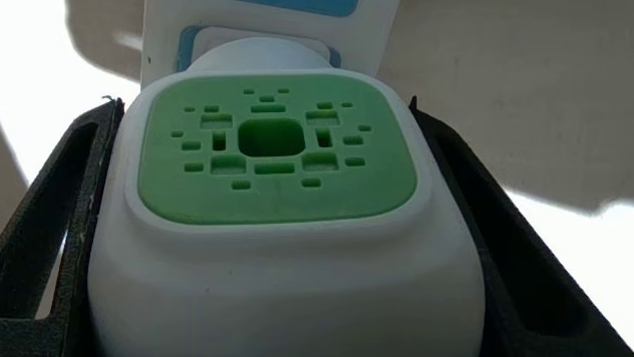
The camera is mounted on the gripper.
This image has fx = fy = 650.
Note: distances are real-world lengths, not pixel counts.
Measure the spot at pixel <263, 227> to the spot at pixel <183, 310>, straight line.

13 mm

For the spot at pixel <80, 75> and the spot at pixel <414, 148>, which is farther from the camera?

the spot at pixel <80, 75>

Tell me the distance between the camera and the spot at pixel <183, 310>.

70 mm

